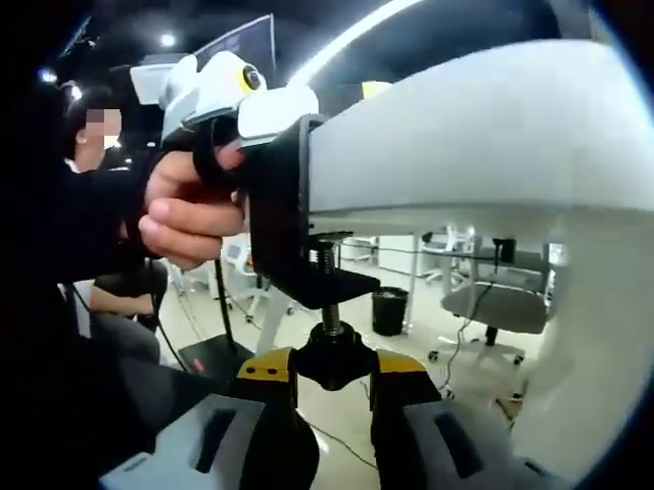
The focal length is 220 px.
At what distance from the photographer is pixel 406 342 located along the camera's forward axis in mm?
1209

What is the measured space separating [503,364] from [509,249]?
789mm

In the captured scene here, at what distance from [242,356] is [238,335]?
1.279 feet

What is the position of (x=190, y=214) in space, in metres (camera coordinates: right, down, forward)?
(-0.081, -0.017, 0.101)

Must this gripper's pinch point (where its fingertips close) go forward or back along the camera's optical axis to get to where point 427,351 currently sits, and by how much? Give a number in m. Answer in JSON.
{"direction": "forward", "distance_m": 0.953}

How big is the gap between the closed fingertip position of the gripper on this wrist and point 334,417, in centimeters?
80.0

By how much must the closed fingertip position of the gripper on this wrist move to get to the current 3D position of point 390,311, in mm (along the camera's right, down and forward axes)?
(345, 373, 1204)

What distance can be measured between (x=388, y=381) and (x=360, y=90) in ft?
0.386

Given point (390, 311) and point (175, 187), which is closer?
point (175, 187)

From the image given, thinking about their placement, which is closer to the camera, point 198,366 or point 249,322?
point 198,366

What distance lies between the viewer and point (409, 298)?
51.59 inches

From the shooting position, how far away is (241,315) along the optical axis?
147.7cm

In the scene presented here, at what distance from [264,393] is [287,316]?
164.9 cm

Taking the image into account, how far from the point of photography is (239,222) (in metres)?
0.121

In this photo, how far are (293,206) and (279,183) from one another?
0.041 feet

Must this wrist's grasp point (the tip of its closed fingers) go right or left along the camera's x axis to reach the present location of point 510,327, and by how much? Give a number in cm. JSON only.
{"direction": "right", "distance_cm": 63.7}

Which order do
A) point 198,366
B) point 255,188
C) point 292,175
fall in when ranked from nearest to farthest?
point 292,175 → point 255,188 → point 198,366

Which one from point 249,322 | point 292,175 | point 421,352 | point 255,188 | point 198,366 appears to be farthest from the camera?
point 249,322

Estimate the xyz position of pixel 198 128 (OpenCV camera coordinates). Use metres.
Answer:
(-0.070, -0.060, 0.082)

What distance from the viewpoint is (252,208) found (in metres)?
0.086

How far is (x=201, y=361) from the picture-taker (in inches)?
29.44

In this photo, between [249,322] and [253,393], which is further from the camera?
[249,322]

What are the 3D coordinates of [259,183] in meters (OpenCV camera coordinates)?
(-0.030, -0.024, 0.078)

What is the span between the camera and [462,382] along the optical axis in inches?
27.97

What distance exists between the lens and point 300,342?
1.239 metres

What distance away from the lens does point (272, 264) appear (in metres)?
0.077

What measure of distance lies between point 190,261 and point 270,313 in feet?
2.068
